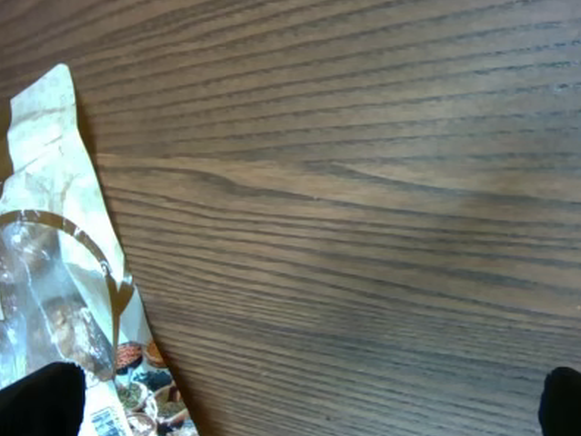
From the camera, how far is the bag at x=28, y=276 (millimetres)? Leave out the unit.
250
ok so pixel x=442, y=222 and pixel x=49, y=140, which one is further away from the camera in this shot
pixel x=49, y=140
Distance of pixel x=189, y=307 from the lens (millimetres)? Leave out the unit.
236
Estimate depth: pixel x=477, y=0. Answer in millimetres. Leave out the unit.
169
